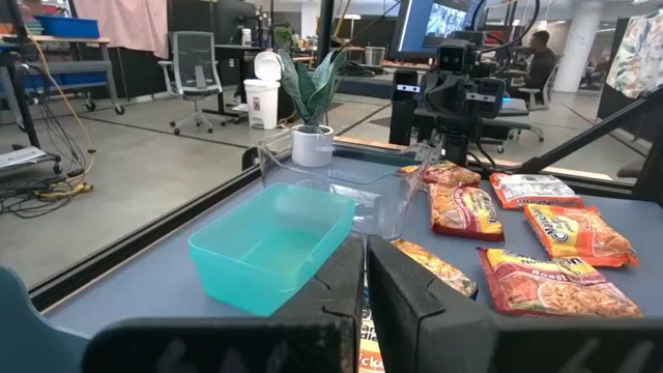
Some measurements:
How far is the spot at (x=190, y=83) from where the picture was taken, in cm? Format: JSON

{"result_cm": 378.1}

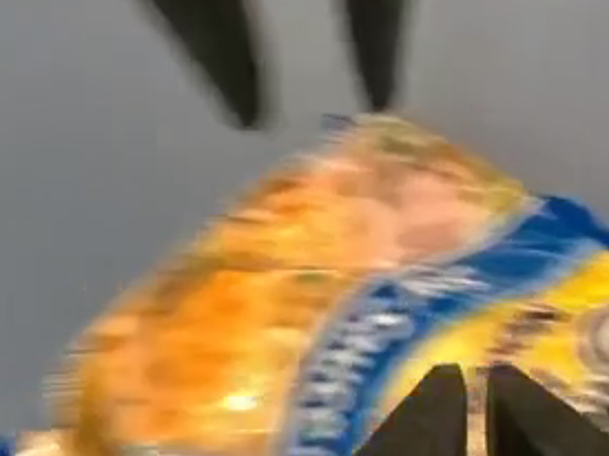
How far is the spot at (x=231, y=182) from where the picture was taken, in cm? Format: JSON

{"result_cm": 20.1}

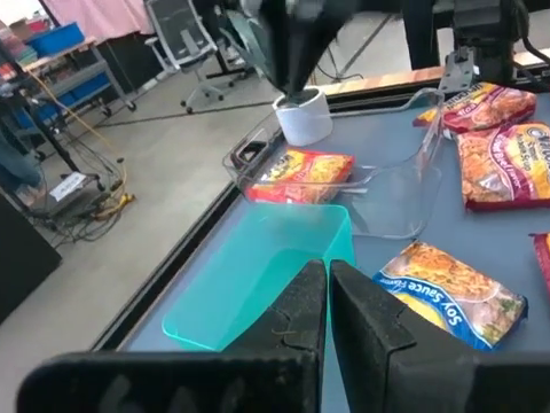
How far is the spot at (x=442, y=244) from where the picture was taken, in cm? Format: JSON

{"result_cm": 37.6}

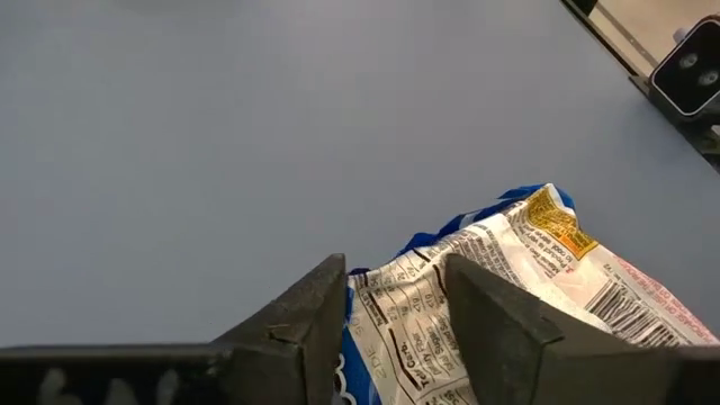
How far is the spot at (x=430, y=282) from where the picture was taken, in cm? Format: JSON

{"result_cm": 10.8}

